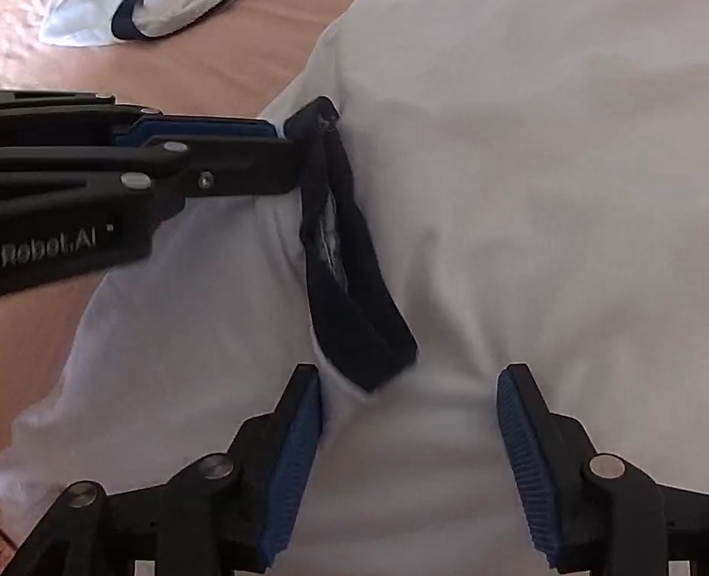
1. Does the surface at x=606, y=0 appear deeper in the image than the white shirt near x=631, y=211? (yes/no)
Yes.
2. Work out how far the surface at x=595, y=186 is from the camera's viewpoint. Roughly is fine.
About 0.13 meters.
3. Estimate the depth separation of the surface at x=108, y=341 relative to the surface at x=328, y=270. Roughly is fine.
About 0.03 meters.
4. Compare the surface at x=560, y=154 with the surface at x=658, y=260: which one is closer to the camera?
The surface at x=658, y=260.
